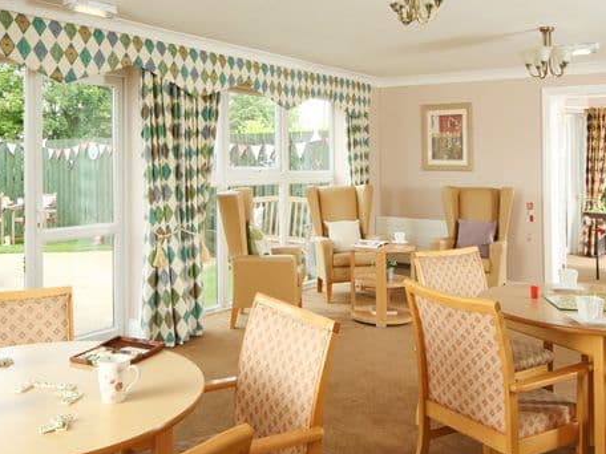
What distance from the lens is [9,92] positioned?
193 inches

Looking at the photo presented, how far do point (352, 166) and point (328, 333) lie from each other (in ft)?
19.1

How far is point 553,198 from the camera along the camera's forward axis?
6.98 m

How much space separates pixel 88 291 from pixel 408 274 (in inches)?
137

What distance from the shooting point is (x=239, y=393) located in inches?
92.6

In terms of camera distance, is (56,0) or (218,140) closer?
(56,0)

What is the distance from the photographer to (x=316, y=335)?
6.75 feet

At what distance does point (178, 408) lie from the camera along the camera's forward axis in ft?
6.05

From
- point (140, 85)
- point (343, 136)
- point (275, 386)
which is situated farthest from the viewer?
point (343, 136)

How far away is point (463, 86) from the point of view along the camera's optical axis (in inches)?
295

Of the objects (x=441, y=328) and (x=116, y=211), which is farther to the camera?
(x=116, y=211)

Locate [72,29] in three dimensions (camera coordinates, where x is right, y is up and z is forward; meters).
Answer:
(-1.52, 1.31, 4.87)

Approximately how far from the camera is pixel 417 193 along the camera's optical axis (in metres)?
7.93

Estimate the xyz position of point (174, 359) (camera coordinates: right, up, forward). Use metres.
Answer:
(-0.41, -0.43, 2.30)

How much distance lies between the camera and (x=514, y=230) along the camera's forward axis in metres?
7.18

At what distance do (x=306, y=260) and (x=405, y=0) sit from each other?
4822 millimetres

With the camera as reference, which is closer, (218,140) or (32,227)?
(32,227)

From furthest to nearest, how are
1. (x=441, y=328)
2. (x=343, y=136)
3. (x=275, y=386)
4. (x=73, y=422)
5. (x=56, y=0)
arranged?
(x=343, y=136) > (x=56, y=0) > (x=441, y=328) > (x=275, y=386) > (x=73, y=422)

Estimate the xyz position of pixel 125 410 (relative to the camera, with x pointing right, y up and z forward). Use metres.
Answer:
(-0.46, -0.48, 1.84)

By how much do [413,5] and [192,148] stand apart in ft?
9.79

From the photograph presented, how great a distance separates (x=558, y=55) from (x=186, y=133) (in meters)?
2.93

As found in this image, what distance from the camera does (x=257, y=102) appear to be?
7.00 metres

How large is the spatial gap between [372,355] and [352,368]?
1.21 feet
